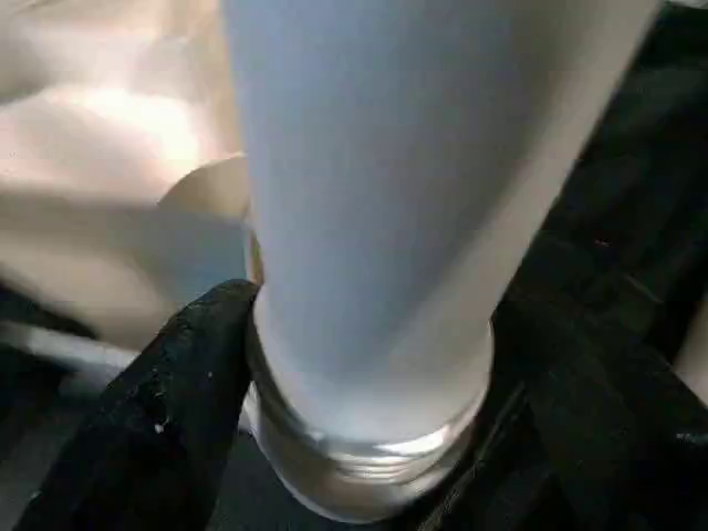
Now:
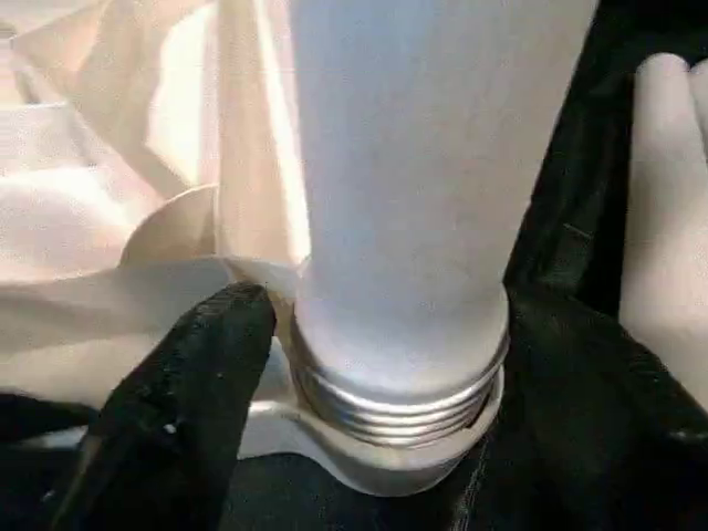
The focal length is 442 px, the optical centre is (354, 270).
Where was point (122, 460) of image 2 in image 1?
on the gripper
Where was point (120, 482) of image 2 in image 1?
on the gripper
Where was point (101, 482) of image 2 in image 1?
on the gripper
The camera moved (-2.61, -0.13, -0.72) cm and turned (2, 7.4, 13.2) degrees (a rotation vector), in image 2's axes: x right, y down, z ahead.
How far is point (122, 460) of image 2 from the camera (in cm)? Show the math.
Match in image 1: it moves with the camera, so can't triangulate
Depth by eye ≈ 6.0 cm
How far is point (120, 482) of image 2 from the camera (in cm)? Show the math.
Match in image 1: it moves with the camera, so can't triangulate
Depth by eye ≈ 6.0 cm
